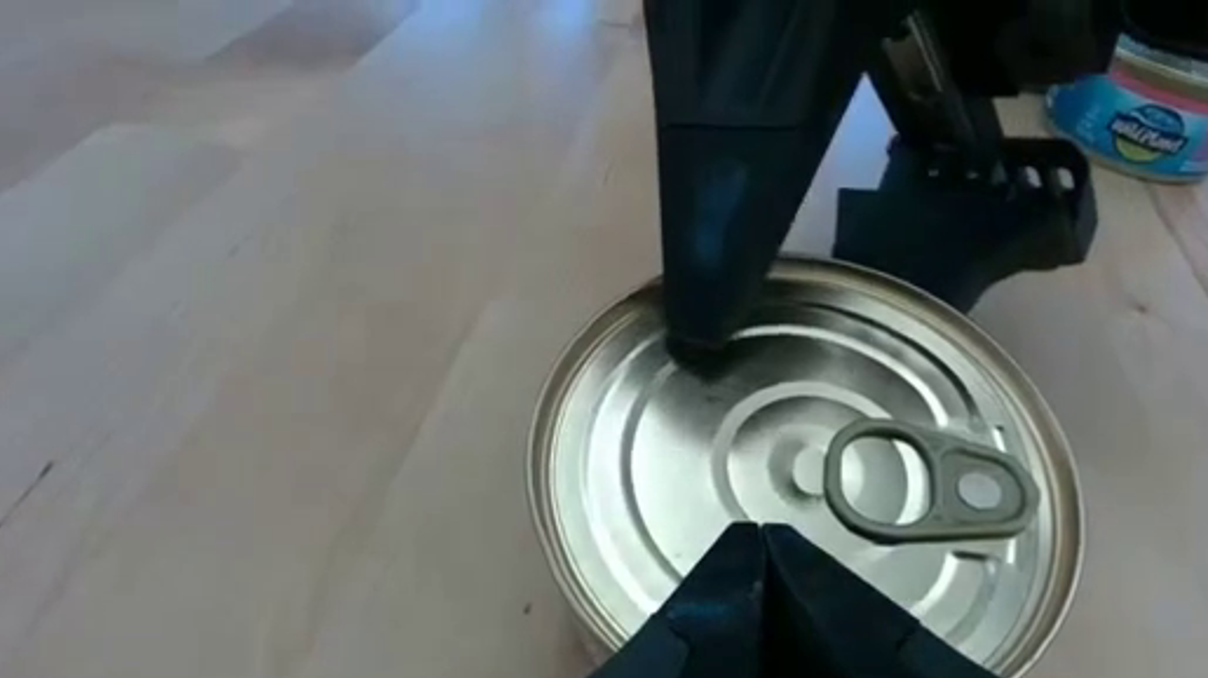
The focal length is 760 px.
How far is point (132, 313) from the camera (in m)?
0.163
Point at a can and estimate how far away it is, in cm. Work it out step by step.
Position in the image: (679, 453)
Endpoints: (531, 446), (1075, 477)
Size in the image = sqrt((1075 - 531)^2 + (477 - 446)^2) = 545 px
Physical size ≈ 8.5 cm
Depth = focal length * physical size / size in the image = 760 * 8.5 / 545 = 11.9 cm
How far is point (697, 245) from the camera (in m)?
0.124
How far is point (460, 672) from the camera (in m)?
0.124
